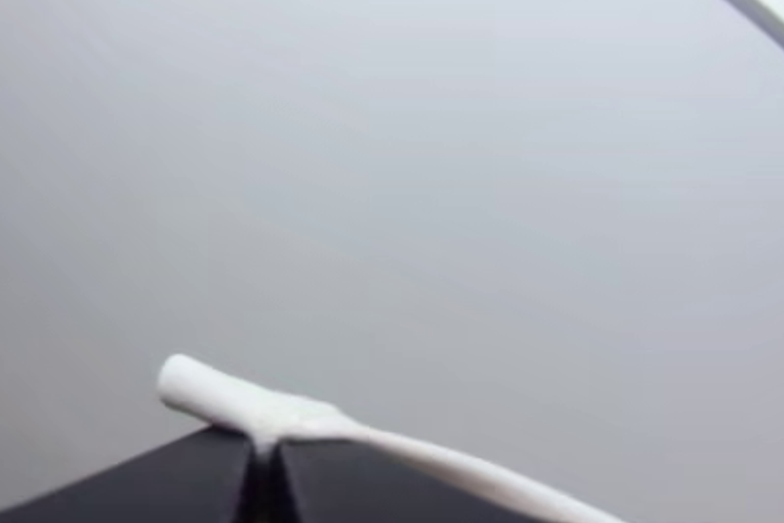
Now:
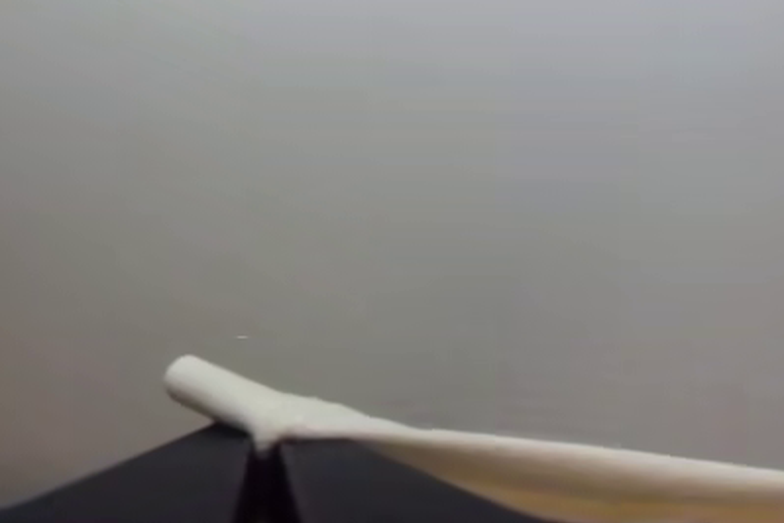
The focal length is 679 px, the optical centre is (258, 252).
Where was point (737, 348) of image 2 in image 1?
out of view
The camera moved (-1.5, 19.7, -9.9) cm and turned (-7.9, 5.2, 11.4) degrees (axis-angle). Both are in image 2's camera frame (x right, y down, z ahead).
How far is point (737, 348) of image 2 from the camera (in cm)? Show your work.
In image 1: out of view, so can't triangulate
Depth ≈ 58.5 cm
